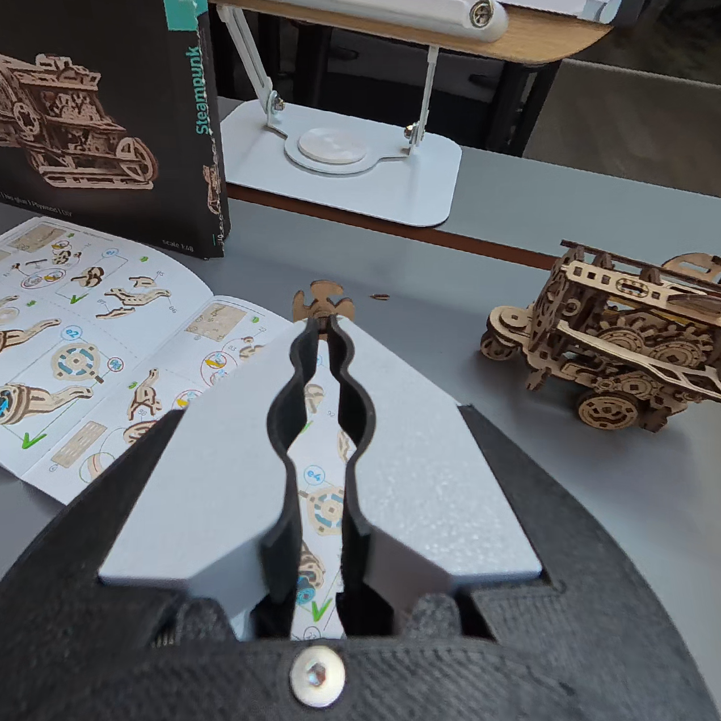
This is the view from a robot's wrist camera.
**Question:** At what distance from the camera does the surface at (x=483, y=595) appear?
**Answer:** roughly 64 millimetres

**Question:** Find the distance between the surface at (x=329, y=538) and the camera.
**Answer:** roughly 195 millimetres

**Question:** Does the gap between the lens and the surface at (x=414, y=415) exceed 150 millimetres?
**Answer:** no

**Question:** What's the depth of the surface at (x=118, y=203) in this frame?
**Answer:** roughly 280 millimetres

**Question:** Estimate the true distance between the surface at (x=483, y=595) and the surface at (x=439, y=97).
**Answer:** roughly 1228 millimetres

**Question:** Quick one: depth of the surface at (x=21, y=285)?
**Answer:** roughly 247 millimetres

